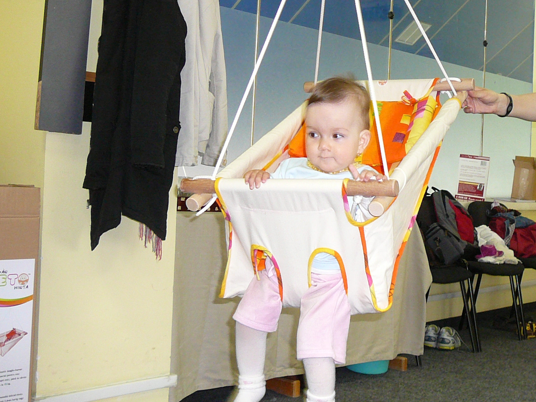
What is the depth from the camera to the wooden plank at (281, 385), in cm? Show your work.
Edges: (265, 386), (300, 386)
True span across the line of sight ≈ 15.4 cm
Span in the image = 300 − 265 = 35 px
Focal length ≈ 620 px
Depth = focal length × true span ÷ span in the image = 620 × 15.4 ÷ 35 = 272.8 cm
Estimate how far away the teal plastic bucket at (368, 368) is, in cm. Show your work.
Edges: (346, 367), (389, 362)
True span across the line of sight ≈ 21.4 cm
Span in the image = √((389 − 346)² + (367 − 362)²) = 43 px
Depth = focal length × true span ÷ span in the image = 620 × 21.4 ÷ 43 = 308.6 cm
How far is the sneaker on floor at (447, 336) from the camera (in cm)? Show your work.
Edges: (436, 341), (462, 341)
True span across the line of sight ≈ 15.3 cm
Span in the image = 462 − 436 = 26 px
Depth = focal length × true span ÷ span in the image = 620 × 15.3 ÷ 26 = 364.8 cm
